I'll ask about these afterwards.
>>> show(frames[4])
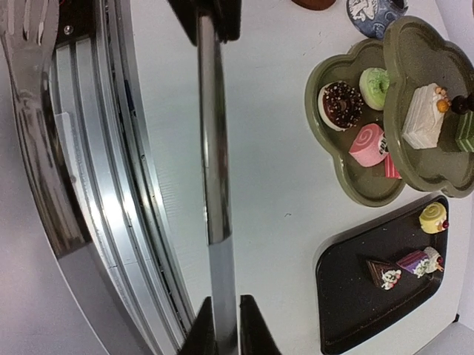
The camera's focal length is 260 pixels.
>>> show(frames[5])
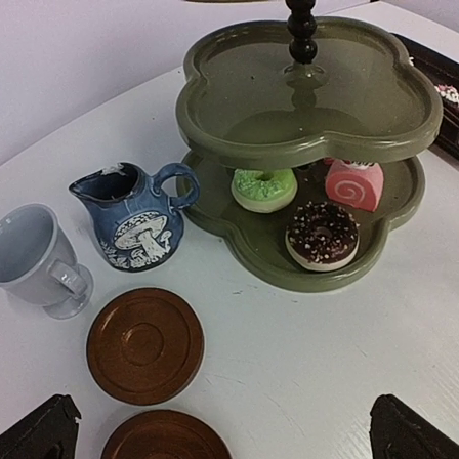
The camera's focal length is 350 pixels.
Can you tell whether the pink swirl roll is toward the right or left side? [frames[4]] Right
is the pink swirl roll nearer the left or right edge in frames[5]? Right
